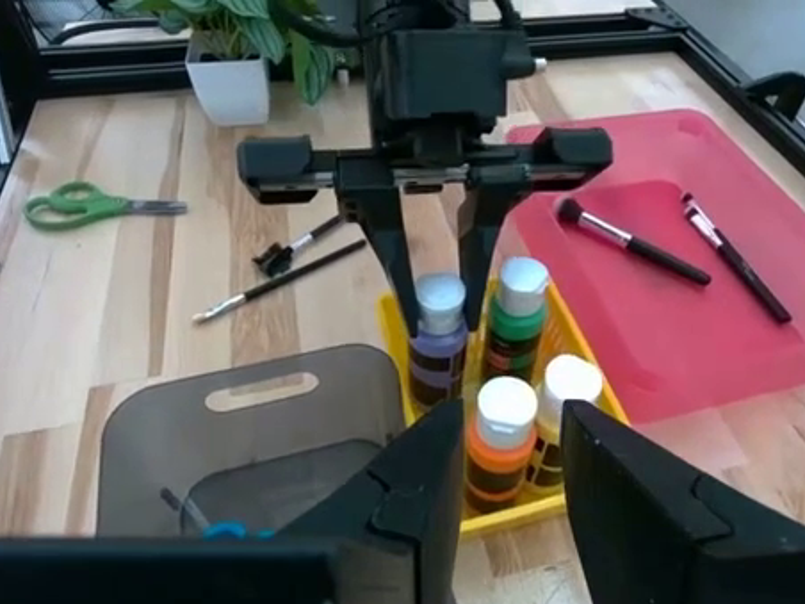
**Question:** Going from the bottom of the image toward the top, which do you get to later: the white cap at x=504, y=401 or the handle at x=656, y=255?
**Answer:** The handle

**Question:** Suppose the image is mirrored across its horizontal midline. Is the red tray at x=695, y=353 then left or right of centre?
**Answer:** Right

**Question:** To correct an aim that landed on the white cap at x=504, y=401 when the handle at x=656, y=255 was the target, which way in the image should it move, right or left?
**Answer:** Right

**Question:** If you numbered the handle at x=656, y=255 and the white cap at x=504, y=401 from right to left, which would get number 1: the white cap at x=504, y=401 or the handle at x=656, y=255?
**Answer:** The handle

